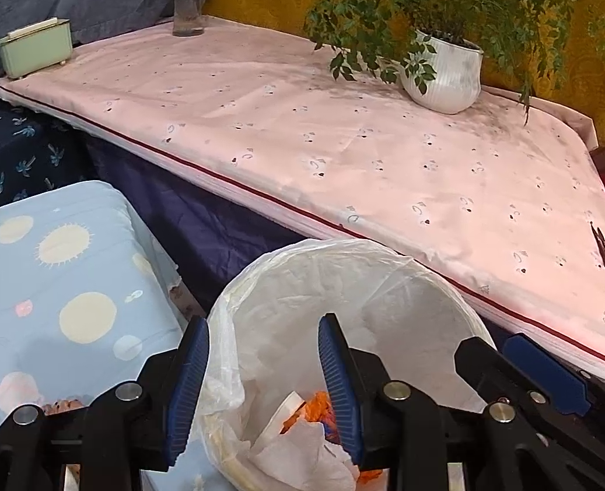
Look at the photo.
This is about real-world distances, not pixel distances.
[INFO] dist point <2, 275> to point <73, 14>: 0.903 m.
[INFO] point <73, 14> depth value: 0.719 m.
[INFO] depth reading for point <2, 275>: 0.271 m.
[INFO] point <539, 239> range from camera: 0.368 m.
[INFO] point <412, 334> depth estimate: 0.362 m.
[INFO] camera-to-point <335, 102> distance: 0.565 m.
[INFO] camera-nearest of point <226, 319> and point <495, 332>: Point <226, 319>.
